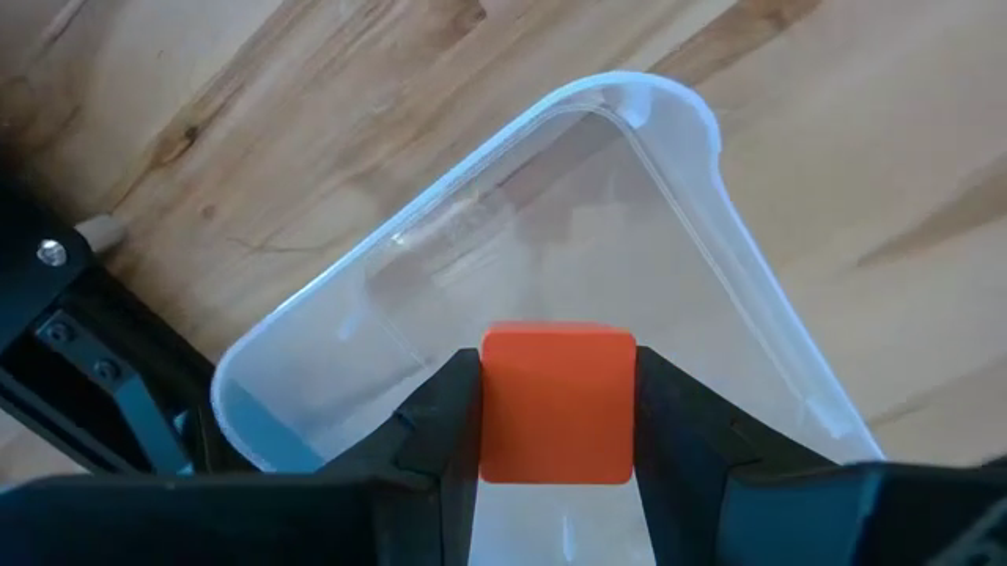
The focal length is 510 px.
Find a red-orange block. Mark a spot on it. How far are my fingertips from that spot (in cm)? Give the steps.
Where the fingertips would meet: pixel (554, 376), depth: about 11.0 cm
Red-orange block: pixel (554, 400), depth: about 9.9 cm
Forward = object depth - fingertip depth = 9.9 - 11.0 = -1.1 cm
Right of the fingertips: about -0.1 cm
Down from the fingertips: about 0.3 cm
Straight-line distance = sqrt(forward^2 + right^2 + down^2) = sqrt((-1.1)^2 + (-0.1)^2 + 0.3^2) = 1.1 cm
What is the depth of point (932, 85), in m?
0.16
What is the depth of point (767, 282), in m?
0.20
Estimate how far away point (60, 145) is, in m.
0.19
